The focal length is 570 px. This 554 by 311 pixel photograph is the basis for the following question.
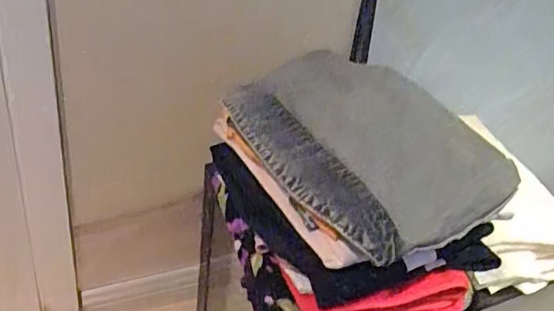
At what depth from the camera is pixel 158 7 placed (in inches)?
24.96

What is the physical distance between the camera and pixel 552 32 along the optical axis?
1.025 metres

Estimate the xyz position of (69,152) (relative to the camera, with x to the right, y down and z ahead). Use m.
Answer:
(-0.327, -0.004, 0.898)

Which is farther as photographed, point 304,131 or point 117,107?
point 117,107

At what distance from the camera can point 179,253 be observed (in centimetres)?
112.2

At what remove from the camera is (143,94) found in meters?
0.820

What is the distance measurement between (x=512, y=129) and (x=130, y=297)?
85.6 centimetres

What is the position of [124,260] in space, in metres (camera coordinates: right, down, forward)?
(-0.295, 0.202, 1.097)

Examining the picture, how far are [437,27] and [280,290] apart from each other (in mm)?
621

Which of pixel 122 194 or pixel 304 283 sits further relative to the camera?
pixel 122 194

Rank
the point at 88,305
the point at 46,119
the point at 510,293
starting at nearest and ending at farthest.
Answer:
the point at 510,293 < the point at 46,119 < the point at 88,305

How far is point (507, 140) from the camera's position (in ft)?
4.035

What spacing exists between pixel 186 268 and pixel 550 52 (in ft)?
2.658

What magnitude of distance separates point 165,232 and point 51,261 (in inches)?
8.38

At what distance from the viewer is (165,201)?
103.9 centimetres

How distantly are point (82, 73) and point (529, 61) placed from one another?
0.792 m

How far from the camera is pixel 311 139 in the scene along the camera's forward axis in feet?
1.951

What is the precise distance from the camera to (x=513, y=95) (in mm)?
1109

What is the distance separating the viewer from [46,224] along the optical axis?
100.8 cm

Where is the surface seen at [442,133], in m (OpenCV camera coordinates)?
(0.174, -0.023, 0.598)

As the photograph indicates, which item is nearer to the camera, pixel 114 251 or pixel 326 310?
pixel 326 310

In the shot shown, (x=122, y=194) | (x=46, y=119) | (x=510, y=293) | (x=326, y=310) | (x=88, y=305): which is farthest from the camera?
(x=88, y=305)

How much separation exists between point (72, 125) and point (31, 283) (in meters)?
0.393
